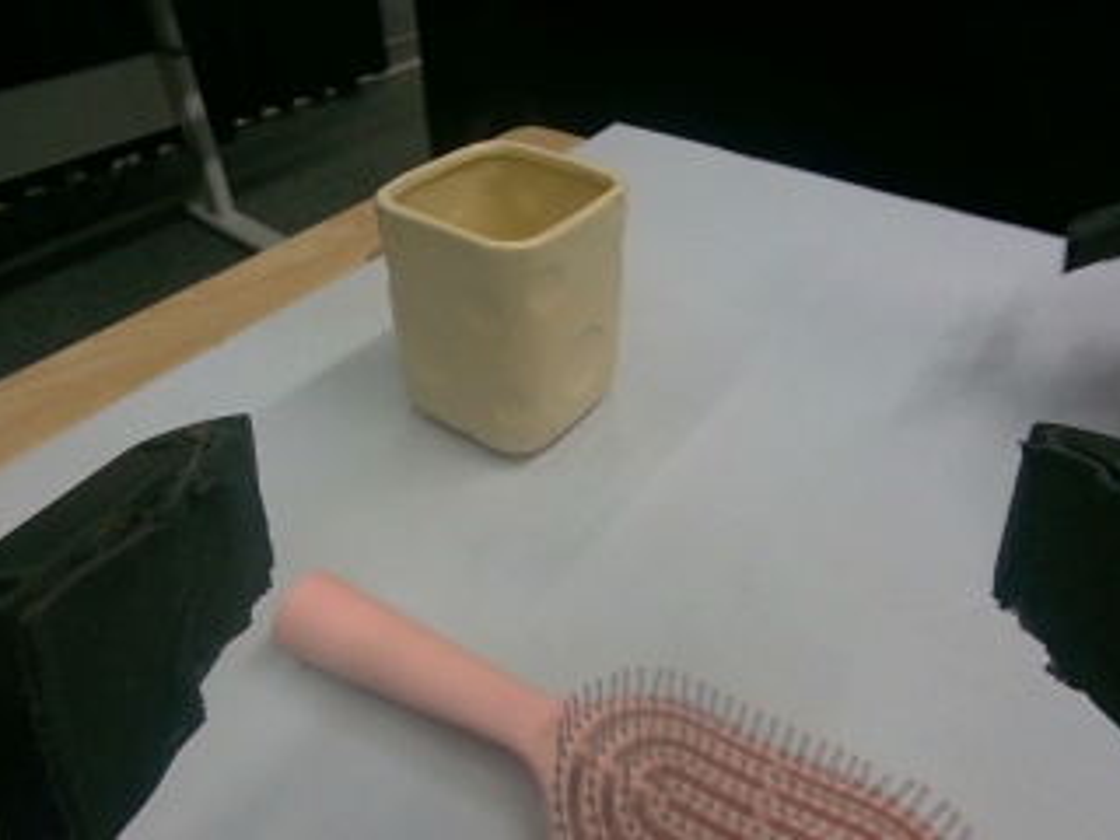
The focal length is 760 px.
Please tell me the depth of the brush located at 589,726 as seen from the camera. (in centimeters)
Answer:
23.1 centimeters
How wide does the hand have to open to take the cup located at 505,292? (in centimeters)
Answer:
9.9 centimeters
